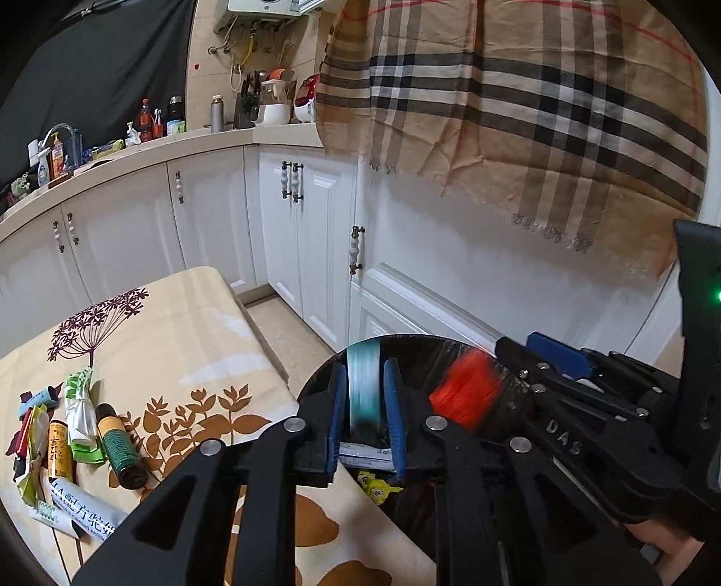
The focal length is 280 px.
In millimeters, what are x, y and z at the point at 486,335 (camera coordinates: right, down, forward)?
(214, 58, 449)

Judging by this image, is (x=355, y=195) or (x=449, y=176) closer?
(x=449, y=176)

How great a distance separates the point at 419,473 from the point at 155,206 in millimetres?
1051

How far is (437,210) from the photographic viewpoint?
0.436 metres

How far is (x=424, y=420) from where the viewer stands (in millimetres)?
77

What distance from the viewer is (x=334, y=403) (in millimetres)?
86

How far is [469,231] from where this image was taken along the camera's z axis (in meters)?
0.405

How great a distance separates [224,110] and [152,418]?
1511 millimetres

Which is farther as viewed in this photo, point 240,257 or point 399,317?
point 240,257

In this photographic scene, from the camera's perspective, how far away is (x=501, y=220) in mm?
355

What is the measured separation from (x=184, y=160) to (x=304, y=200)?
48.6 centimetres

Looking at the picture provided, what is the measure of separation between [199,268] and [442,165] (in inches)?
13.54

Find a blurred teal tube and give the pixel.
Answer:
(363, 390)

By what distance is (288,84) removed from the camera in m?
0.915

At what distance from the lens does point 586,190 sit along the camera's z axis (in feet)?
0.692

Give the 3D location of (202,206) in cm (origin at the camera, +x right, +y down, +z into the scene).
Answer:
(-59.1, -35.0, 84.2)

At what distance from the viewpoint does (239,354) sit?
0.205m

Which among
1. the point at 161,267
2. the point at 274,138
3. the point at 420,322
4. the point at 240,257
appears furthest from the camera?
the point at 240,257
